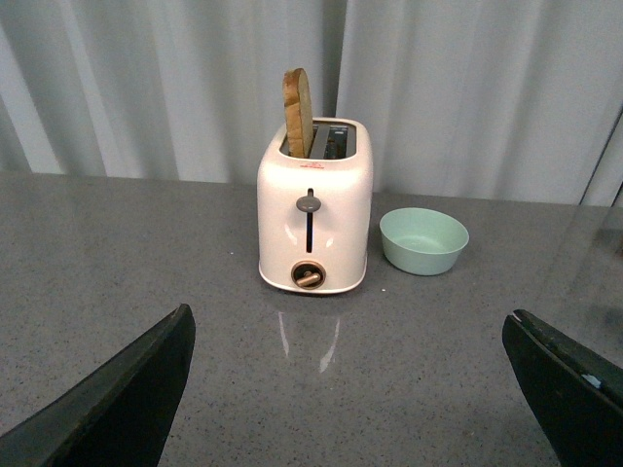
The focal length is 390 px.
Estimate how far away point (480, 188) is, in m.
0.726
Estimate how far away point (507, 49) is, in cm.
59.4
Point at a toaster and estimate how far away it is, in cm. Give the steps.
Location: (314, 199)
Edges: (258, 205), (370, 205)
Size in the image = 370 - 258 = 112 px
True size ≈ 12.0 cm
Distance from the camera = focal length · true size / size in the image = 390 · 12.0 / 112 = 41.8 cm
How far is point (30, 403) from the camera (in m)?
0.345
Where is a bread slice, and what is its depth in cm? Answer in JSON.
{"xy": [297, 101], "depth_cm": 42.8}
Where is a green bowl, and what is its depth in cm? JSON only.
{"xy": [424, 240], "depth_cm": 58.4}
